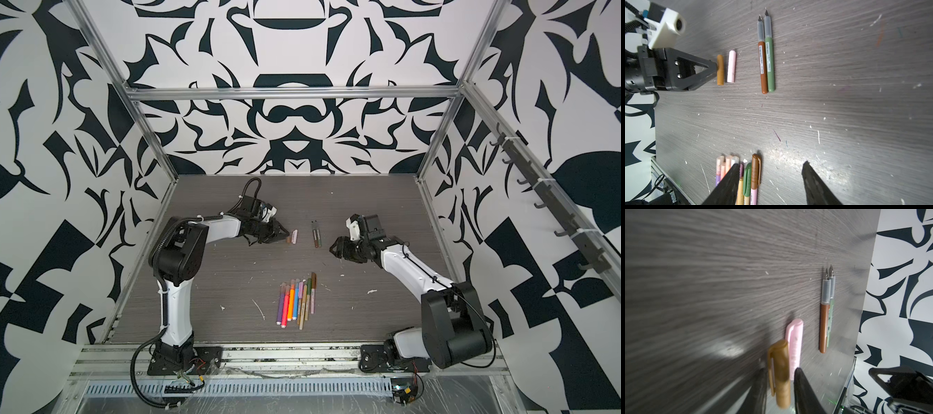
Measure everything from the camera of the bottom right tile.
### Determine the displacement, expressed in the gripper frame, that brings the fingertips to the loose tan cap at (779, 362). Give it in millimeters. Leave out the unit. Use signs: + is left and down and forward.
-1, -11, 3

